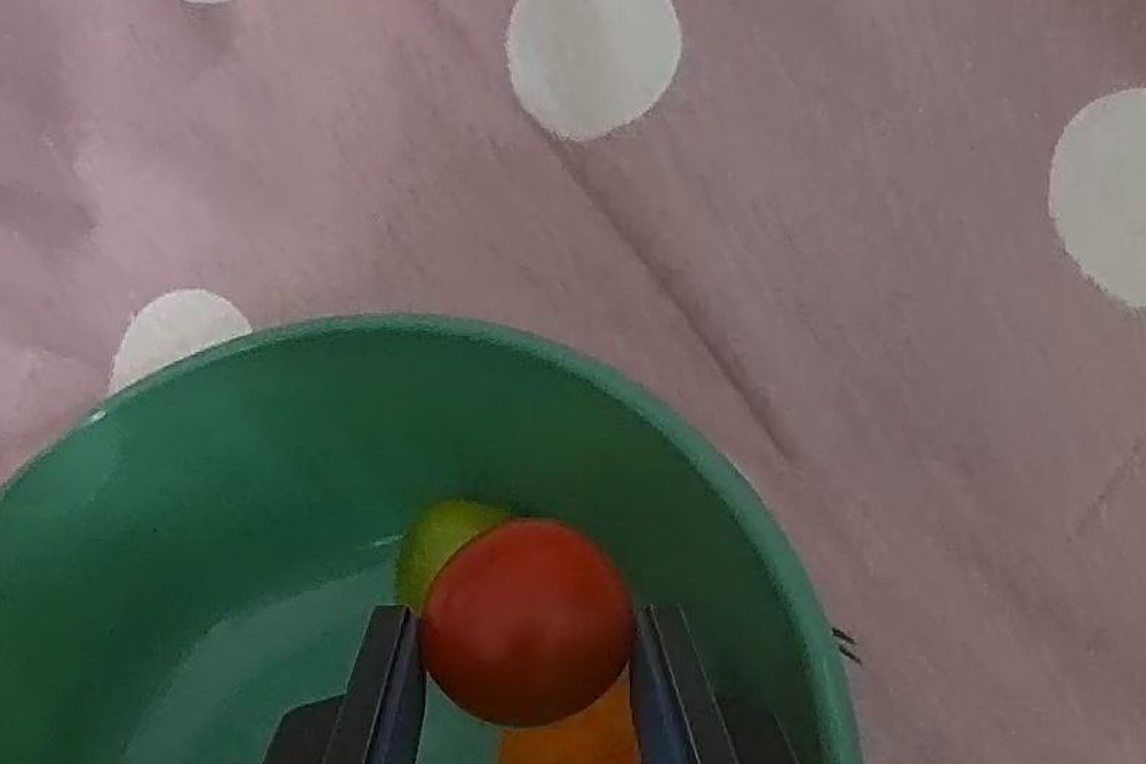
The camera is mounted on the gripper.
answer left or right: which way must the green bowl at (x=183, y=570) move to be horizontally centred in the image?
right
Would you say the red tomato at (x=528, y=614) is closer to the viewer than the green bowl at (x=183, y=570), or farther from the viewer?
closer
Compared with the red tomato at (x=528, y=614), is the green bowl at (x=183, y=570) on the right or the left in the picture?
left
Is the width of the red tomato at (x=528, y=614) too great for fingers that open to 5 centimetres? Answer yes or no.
no
